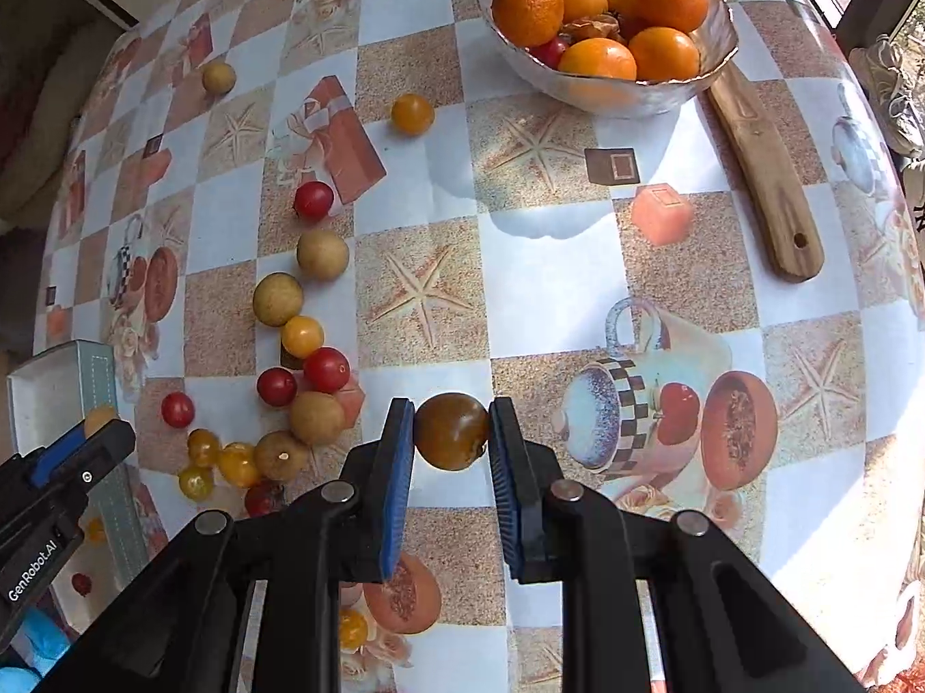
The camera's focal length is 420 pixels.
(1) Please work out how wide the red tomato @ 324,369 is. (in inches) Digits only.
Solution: 0.8
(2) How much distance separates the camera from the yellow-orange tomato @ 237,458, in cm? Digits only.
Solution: 18.3
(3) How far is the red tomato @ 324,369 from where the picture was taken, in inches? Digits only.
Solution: 7.1
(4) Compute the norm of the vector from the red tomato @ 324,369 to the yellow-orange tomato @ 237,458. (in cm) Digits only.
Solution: 7.0
